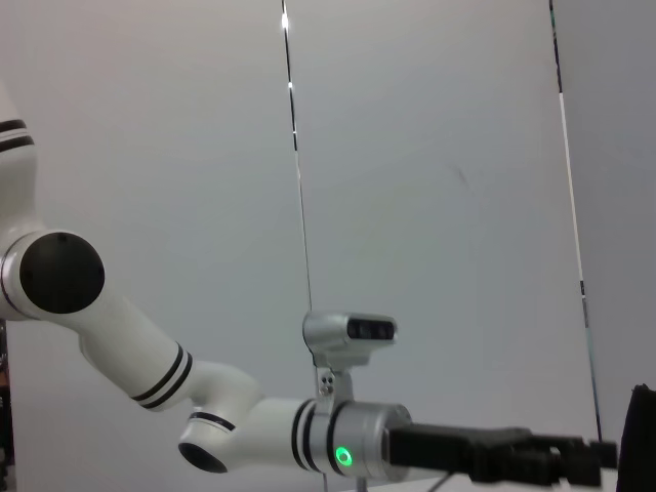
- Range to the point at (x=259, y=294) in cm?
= 85
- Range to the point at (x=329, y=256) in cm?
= 87
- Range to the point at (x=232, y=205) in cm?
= 85
